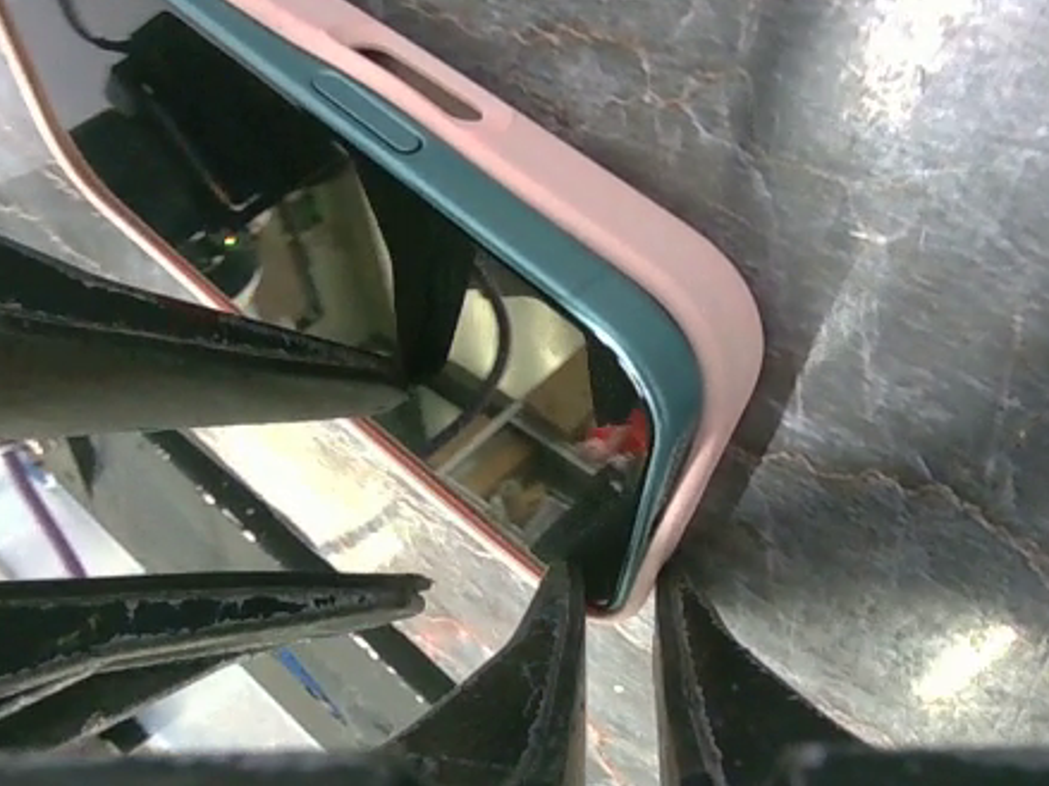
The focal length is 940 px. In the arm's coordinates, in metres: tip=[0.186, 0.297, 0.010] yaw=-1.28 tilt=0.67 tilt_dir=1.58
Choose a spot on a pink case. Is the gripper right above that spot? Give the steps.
Pink case: pixel (701, 290)
Spot straight below the gripper: (650, 558)
Offset right in the image ≈ 0.015 m
Offset up in the image ≈ 0.059 m
Image right, in the arm's axes = (cos(yaw), sin(yaw)) = (cos(-1.28), sin(-1.28)) = (0.287, -0.958)
Image up, in the arm's axes = (-sin(yaw), cos(yaw)) = (0.958, 0.287)
Move = offset right · image right + offset up · image up = 0.015 · (0.287, -0.958) + 0.059 · (0.958, 0.287) = (0.061, 0.003) m
Goal = tip + move = (0.186, 0.297) + (0.061, 0.003) = (0.247, 0.300) m
Length of the move = √(0.061² + 0.003²) = 0.061 m
Lined up (within 0.02 m)? 0.061 ≥ 0.02, so no
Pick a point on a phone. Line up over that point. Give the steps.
Phone: pixel (328, 185)
Spot straight below the gripper: (650, 558)
Offset right in the image ≈ -0.040 m
Offset up in the image ≈ 0.060 m
Image right, in the arm's axes = (cos(yaw), sin(yaw)) = (cos(-1.28), sin(-1.28)) = (0.287, -0.958)
Image up, in the arm's axes = (-sin(yaw), cos(yaw)) = (0.958, 0.287)
Move = offset right · image right + offset up · image up = -0.040 · (0.287, -0.958) + 0.060 · (0.958, 0.287) = (0.046, 0.056) m
Goal = tip + move = (0.186, 0.297) + (0.046, 0.056) = (0.232, 0.353) m
Length of the move = √(0.046² + 0.056²) = 0.072 m
Lined up to begin with (within 0.02 m)? 0.072 ≥ 0.02, so no
